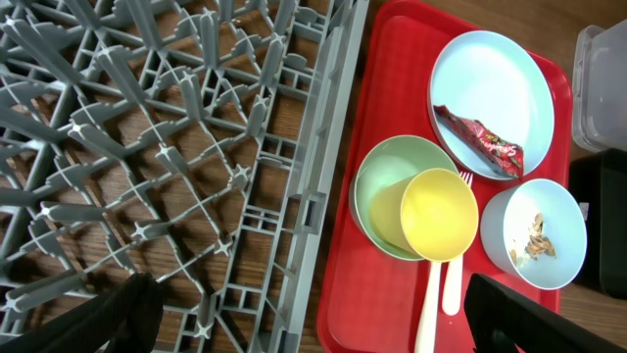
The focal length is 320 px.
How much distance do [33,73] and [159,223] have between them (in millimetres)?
157

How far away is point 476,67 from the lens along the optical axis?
0.402 meters

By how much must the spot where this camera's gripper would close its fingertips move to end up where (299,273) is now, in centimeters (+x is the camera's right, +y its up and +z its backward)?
(-0.9, -3.1, -12.2)

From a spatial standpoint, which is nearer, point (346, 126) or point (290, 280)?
point (290, 280)

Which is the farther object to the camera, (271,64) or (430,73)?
(430,73)

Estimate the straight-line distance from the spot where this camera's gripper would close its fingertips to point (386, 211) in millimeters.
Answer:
201

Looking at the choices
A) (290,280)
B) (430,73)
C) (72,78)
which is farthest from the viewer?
(430,73)

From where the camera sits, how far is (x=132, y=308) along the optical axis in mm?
81

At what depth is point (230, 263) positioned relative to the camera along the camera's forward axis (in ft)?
0.929

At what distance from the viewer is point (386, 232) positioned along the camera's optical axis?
0.938 ft

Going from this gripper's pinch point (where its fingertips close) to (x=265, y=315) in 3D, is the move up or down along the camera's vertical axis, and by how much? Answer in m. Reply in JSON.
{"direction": "down", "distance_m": 0.090}

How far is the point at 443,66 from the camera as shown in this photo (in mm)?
384

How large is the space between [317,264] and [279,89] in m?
0.178

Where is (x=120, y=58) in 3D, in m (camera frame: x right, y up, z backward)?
(-0.132, 0.081, -0.214)

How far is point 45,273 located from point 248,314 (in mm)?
168

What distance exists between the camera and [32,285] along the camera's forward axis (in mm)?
226

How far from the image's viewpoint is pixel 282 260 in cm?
30.1

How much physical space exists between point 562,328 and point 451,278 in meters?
0.315

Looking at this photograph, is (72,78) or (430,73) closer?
(72,78)

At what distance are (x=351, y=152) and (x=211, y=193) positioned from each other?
0.478 feet

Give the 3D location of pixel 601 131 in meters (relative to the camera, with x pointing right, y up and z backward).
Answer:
(0.392, 0.062, -0.430)

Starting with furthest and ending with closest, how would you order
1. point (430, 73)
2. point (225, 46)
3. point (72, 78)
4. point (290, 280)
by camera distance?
1. point (430, 73)
2. point (225, 46)
3. point (72, 78)
4. point (290, 280)

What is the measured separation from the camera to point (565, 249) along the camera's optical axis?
369 millimetres

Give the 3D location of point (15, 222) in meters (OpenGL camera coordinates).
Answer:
(-0.230, -0.034, -0.242)

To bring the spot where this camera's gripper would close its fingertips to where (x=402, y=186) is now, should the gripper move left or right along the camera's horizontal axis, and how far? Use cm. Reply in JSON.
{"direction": "right", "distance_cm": 7.6}

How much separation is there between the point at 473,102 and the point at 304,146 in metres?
0.243

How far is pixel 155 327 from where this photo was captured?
93 millimetres
